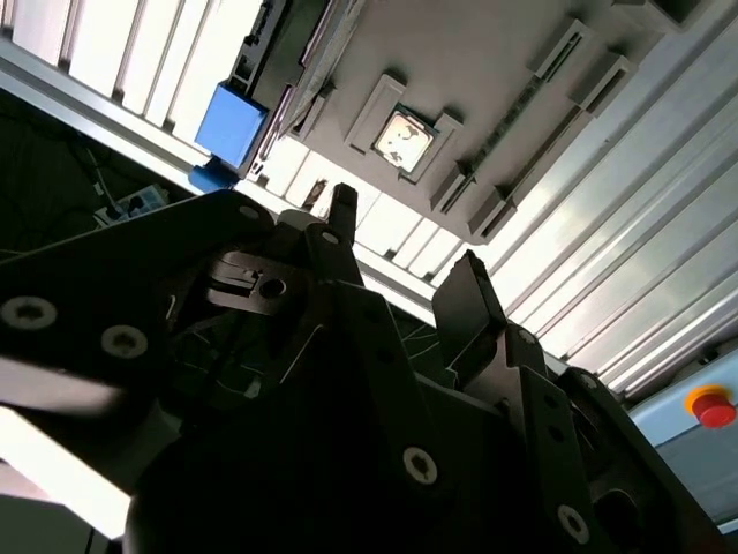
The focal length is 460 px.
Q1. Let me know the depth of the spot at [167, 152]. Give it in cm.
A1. 35.5 cm

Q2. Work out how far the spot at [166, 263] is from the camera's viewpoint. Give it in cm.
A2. 8.2 cm

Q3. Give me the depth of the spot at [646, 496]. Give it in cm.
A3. 9.3 cm

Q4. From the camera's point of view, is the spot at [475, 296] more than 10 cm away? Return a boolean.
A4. true

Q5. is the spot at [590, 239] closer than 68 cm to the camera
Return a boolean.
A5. true

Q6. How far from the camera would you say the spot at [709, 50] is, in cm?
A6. 29.0 cm

